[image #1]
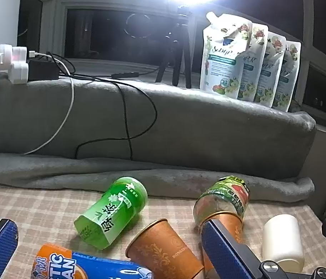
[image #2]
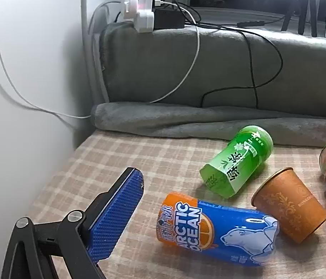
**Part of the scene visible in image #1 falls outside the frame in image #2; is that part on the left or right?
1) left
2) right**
2)

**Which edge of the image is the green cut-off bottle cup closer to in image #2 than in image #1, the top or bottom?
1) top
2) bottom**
1)

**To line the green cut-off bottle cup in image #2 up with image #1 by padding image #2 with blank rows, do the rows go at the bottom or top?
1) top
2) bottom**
1)

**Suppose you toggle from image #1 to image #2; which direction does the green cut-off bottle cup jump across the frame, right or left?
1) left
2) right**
2)

